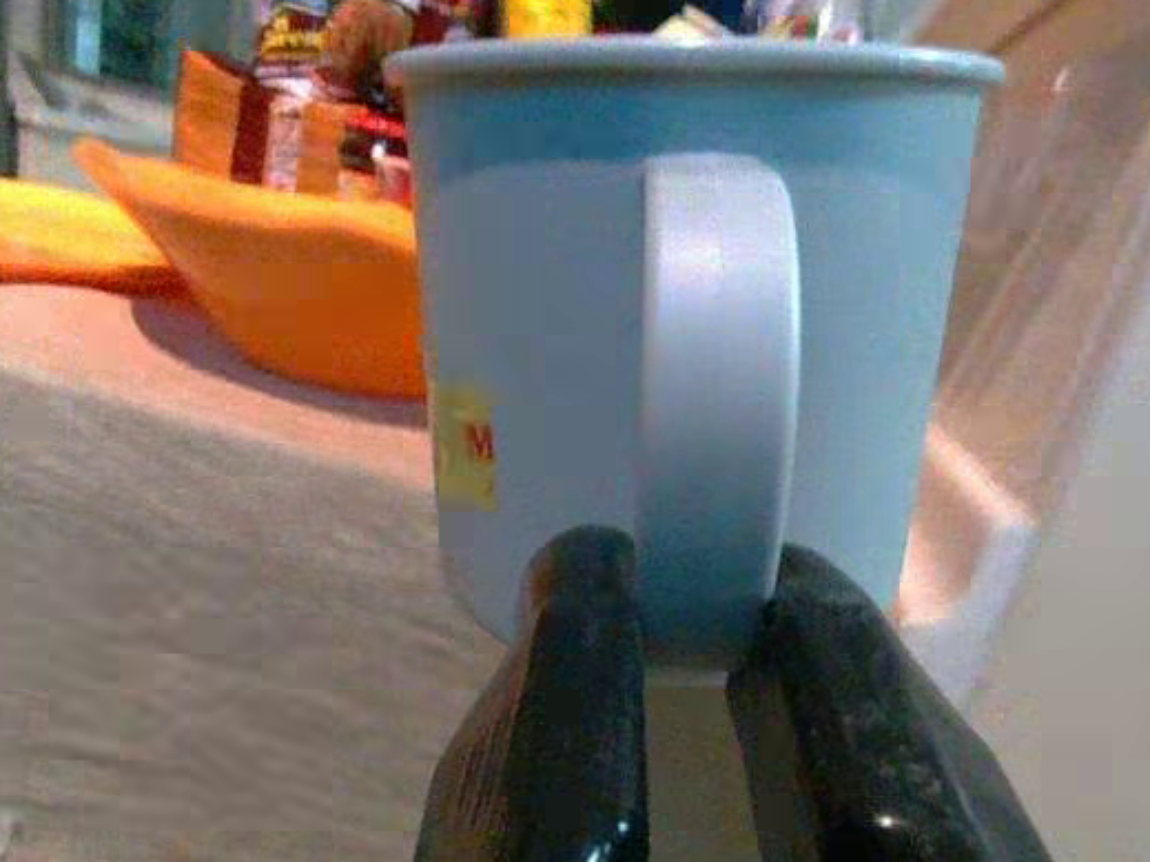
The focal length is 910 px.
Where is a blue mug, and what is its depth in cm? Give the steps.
Pixel: (661, 313)
Edge pixels: (685, 663), (696, 47)
Apparent size = √((696 - 685)² + (663 - 47)²) = 616 px
Physical size ≈ 5.9 cm
Depth = focal length × physical size / apparent size = 910 × 5.9 / 616 = 8.7 cm
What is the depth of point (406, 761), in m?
0.267
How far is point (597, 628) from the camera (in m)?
0.076
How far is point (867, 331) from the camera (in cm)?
10.6
